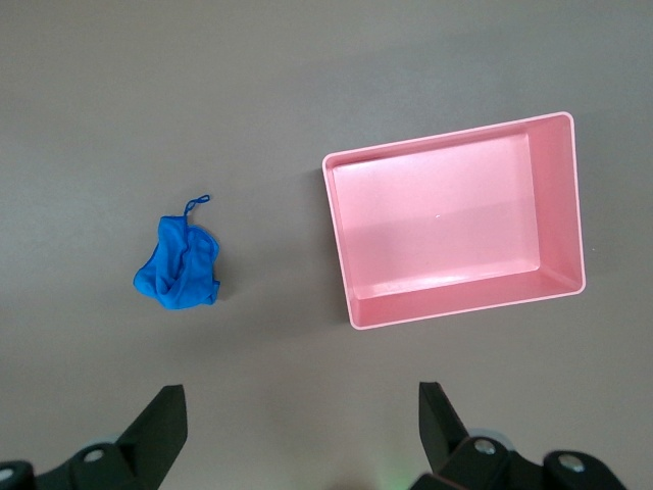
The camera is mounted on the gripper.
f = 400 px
- the surface at 450,216 / the surface at 55,257 distance: 0.641 metres.
- Euclidean distance the surface at 32,107 to the surface at 94,51: 0.132 metres.
- 3D dist the surface at 315,372 to the surface at 28,140: 0.588 metres.
- the surface at 428,298 depth value: 0.601 metres.
- the surface at 55,257 depth value: 0.642 metres.
- the surface at 28,140 depth value: 0.610 metres.
